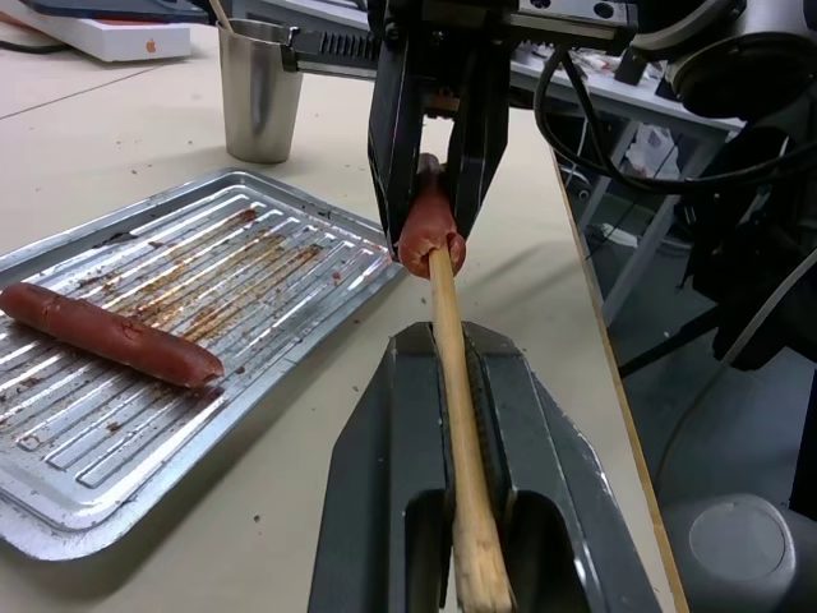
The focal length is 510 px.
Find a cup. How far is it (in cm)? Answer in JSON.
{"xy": [261, 90], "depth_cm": 35.7}
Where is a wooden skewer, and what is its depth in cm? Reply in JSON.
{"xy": [448, 336], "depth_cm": 8.9}
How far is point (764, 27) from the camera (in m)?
0.24
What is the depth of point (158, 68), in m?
0.52
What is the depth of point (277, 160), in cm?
39.6
